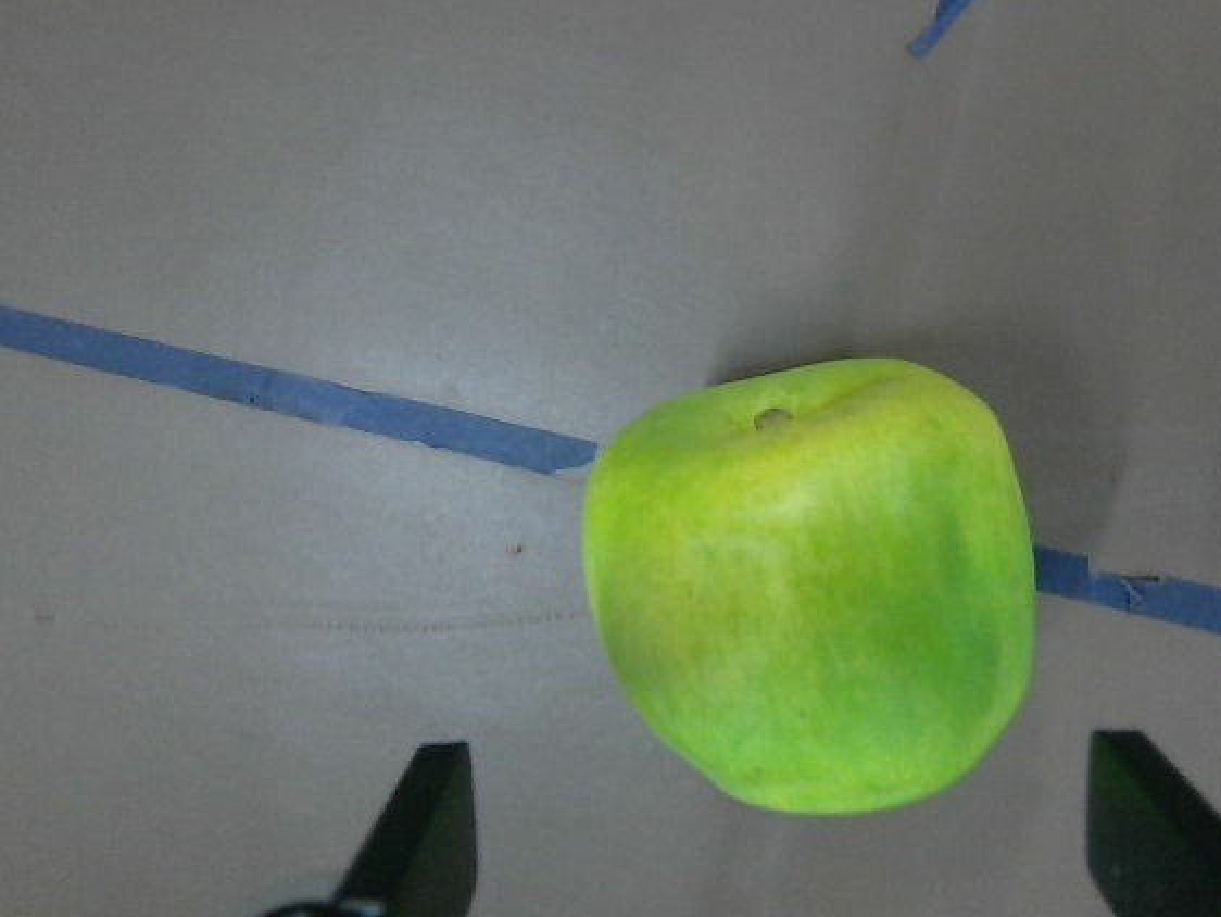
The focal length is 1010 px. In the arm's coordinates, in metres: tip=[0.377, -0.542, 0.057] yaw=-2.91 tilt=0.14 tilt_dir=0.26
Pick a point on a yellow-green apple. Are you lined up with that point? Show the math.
Yellow-green apple: pixel (804, 579)
Going straight down, the gripper lands at: (774, 759)
Error right in the picture: about 0.005 m
Error up in the picture: about 0.030 m
Picture right, in the arm's axes = (cos(yaw), sin(yaw)) = (cos(-2.91), sin(-2.91)) = (-0.973, -0.230)
Picture up, in the arm's axes = (-sin(yaw), cos(yaw)) = (0.230, -0.973)
Move = error right * picture right + error up * picture up = 0.005 * (-0.973, -0.230) + 0.030 * (0.230, -0.973) = (0.002, -0.030) m
Goal = tip + move = (0.377, -0.542) + (0.002, -0.030) = (0.379, -0.572) m
Length of the move = sqrt(0.002^2 + (-0.030)^2) = 0.030 m
Lined up (within 0.02 m)? 0.030 >= 0.02, so no
